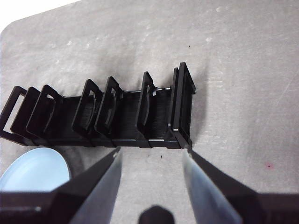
Relative to my gripper, is the blue plate at pixel 35,170 on the left or the right?

left

What's the forward offset of the blue plate at pixel 35,170 from the fingertips along the tool axis? Answer in cm.

about 25.6 centimetres

How far off are the gripper fingertips from the plate rack at pixel 107,112? Answer in cm.

about 27.1 centimetres

Up or down, in the image from the gripper's camera, to point the fingers at the blue plate at pixel 35,170?

down

